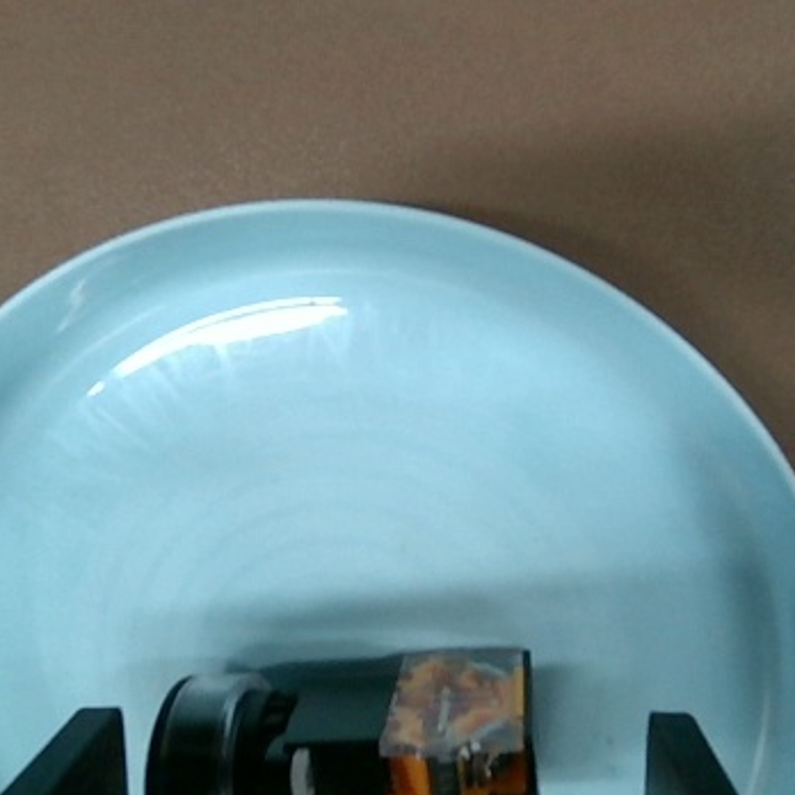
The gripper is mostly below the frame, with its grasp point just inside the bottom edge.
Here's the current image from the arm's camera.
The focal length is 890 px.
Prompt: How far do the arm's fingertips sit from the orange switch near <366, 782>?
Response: 23 mm

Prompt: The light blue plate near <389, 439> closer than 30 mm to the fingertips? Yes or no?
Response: No

